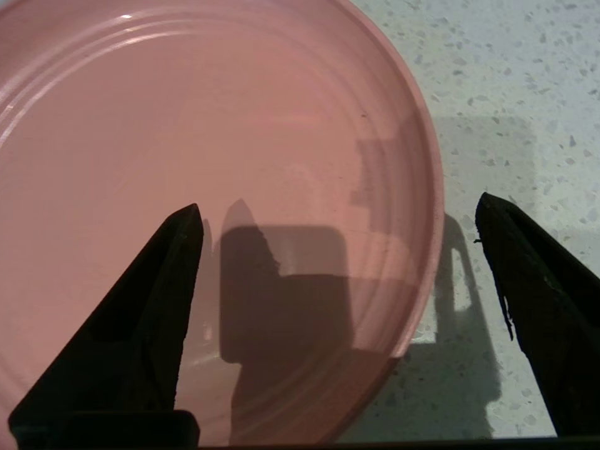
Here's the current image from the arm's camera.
Depth to the point at (x=332, y=370), please. Reply in plain English.
Answer: From the viewpoint of this photo, the point at (x=332, y=370) is 13.6 centimeters away.
Along the viewing direction, how far away is the point at (x=465, y=169)? Reply in plain English.
Answer: The photo places the point at (x=465, y=169) at a depth of 15.2 centimeters.
From this vantage point, how far off is the point at (x=477, y=177)? Reply in plain English.
Answer: The point at (x=477, y=177) has a depth from the camera of 15.1 centimeters.
Based on this photo, what's the distance between the point at (x=357, y=217) and the point at (x=477, y=177)? Reply in plain English.
Answer: Straight-line distance, the point at (x=357, y=217) to the point at (x=477, y=177): 4.8 centimeters.
